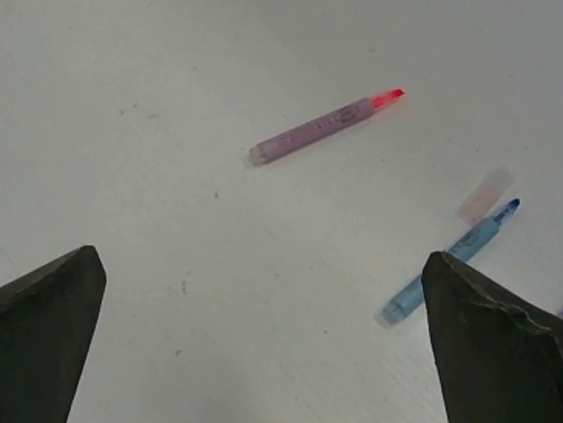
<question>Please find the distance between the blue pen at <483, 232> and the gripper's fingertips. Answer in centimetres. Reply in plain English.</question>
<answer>From the end effector fingertips to the blue pen at <483, 232> it is 20.8 centimetres.</answer>
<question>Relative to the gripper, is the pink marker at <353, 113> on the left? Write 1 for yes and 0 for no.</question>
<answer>0</answer>
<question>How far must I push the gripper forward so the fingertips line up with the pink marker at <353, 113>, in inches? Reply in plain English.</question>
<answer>Ignoring sideways offset, the pink marker at <353, 113> is ahead of the fingertips along the gripper's axis by 7.3 inches.</answer>
